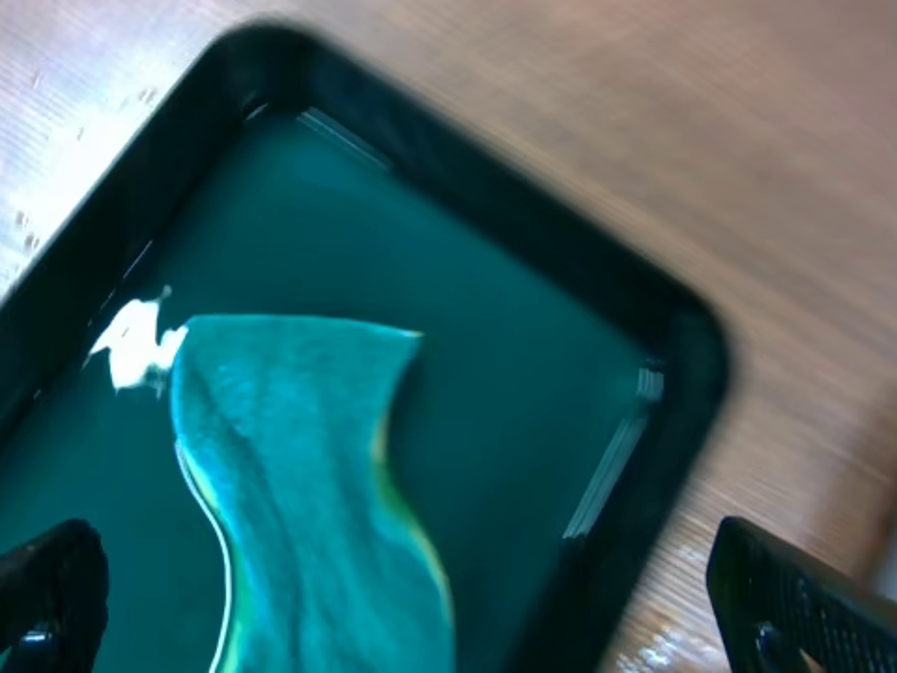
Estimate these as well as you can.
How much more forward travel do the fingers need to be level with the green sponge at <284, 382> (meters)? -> 0.08
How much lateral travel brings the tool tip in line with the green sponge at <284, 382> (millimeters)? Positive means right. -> -34
